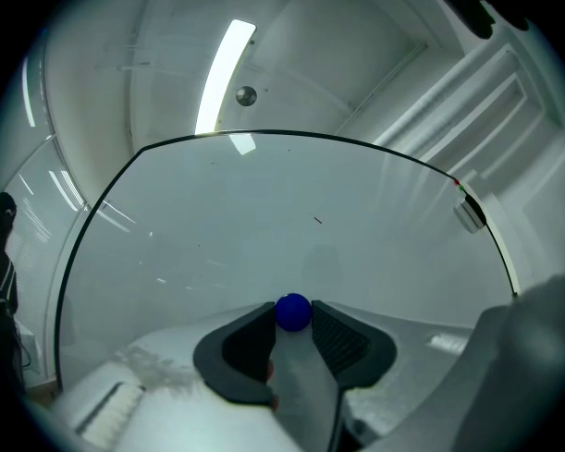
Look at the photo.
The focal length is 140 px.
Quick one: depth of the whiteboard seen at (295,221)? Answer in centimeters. Approx. 15.9 centimeters
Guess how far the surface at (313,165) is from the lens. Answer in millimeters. Approx. 225 millimeters
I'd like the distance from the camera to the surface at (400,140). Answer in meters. Approx. 0.517 meters
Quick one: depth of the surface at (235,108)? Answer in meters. Approx. 1.354 meters
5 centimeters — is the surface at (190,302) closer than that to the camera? No
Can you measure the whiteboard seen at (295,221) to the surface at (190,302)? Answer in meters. Approx. 0.134 meters
